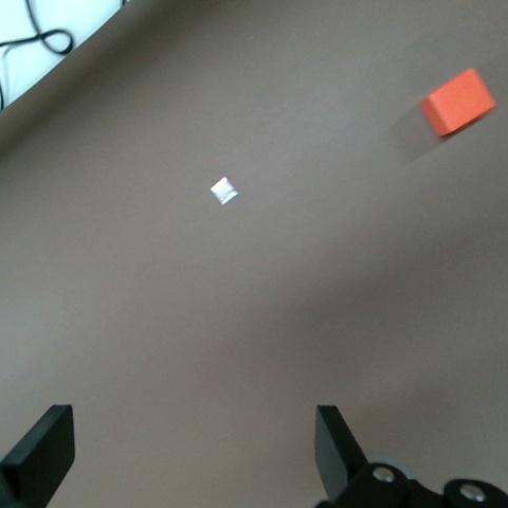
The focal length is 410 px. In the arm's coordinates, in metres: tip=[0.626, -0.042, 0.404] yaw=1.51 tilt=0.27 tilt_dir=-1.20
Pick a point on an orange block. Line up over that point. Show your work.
Orange block: at (463, 100)
Spot straight below the gripper: (288, 244)
Error right in the picture ≈ 0.188 m
Error up in the picture ≈ 0.169 m
Picture right, in the arm's axes = (cos(yaw), sin(yaw)) = (cos(1.51), sin(1.51)) = (0.061, 0.998)
Picture up, in the arm's axes = (-sin(yaw), cos(yaw)) = (-0.998, 0.061)
Move = error right × picture right + error up × picture up = 0.188 × (0.061, 0.998) + 0.169 × (-0.998, 0.061) = (-0.157, 0.198) m
Target = tip + move = (0.626, -0.042) + (-0.157, 0.198) = (0.469, 0.156) m
Distance to move = √((-0.157)² + 0.198²) = 0.253 m
Lined up before the move (within 0.02 m)? 0.253 ≥ 0.02, so no
